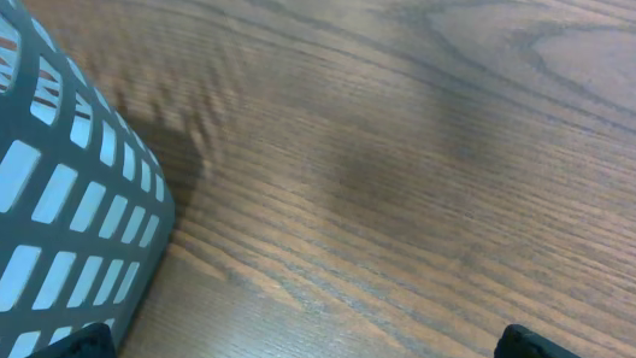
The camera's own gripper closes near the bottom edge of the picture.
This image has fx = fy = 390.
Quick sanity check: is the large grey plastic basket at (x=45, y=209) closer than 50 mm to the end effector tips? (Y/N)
N
